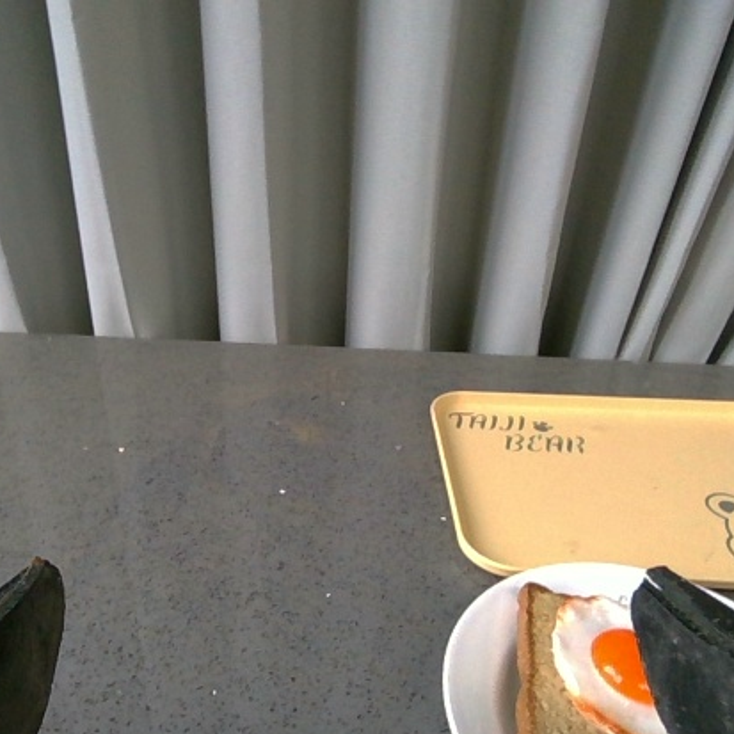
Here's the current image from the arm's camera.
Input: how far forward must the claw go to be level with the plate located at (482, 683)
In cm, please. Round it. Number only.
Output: 16
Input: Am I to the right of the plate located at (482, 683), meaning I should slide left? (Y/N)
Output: N.
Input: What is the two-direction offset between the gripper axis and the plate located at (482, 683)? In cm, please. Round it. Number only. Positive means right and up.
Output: 9, -21
